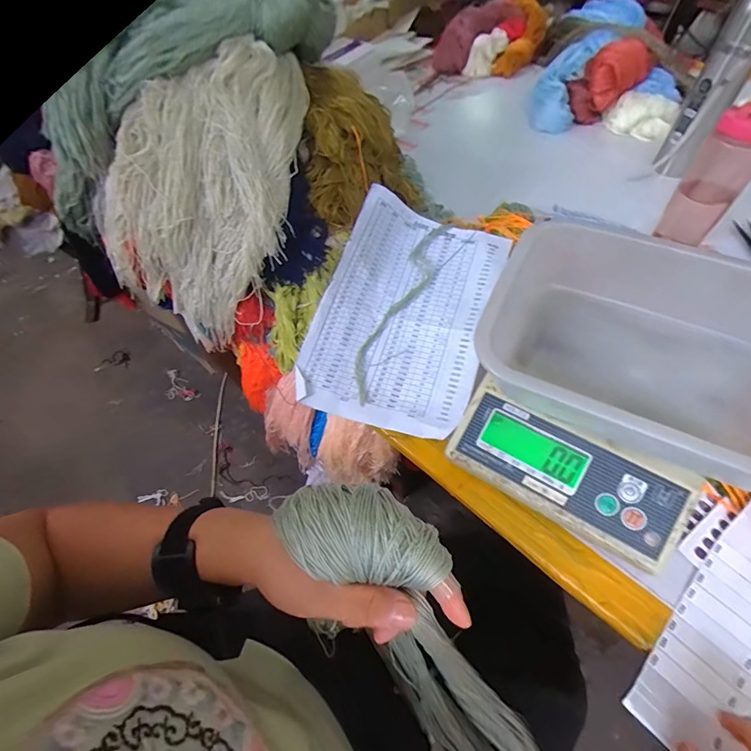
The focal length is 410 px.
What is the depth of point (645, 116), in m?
0.75
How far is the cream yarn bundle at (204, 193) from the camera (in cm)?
46.9
